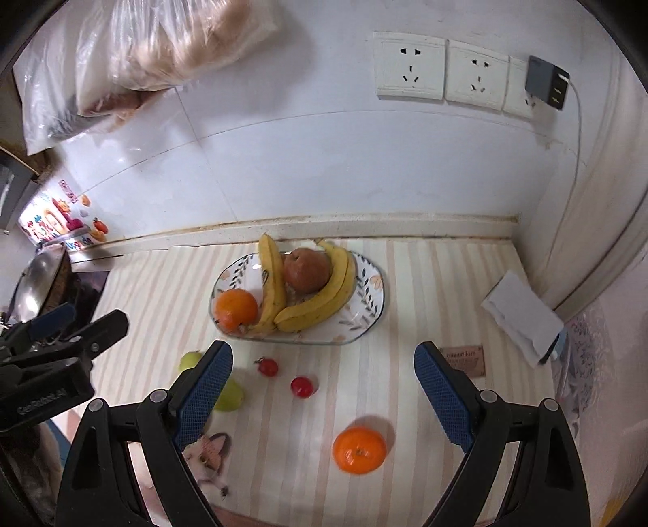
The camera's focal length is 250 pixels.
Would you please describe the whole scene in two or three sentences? A table with a pale covering stands against a white wall, with fruit both on a plate and lying loose on the surface. Power sockets are mounted on the wall, and plastic bags hang at the upper left. The black jaws of a gripper reach in from the lower edge of the view.
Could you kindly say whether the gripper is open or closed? It is open.
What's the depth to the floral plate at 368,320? 341 millimetres.
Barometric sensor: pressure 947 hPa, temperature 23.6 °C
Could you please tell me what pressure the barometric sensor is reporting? The barometric sensor is reporting a pressure of 947 hPa.
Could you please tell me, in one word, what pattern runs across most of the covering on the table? Stripes
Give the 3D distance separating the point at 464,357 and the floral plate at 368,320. 153 millimetres.
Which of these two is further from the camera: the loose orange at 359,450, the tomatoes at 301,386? The tomatoes.
